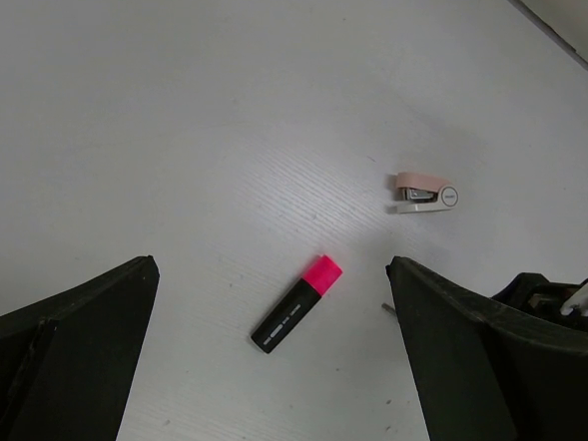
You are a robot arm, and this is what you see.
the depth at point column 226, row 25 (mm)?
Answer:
363
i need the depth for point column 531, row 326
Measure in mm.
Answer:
82
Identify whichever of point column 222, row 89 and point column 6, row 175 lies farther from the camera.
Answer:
point column 222, row 89
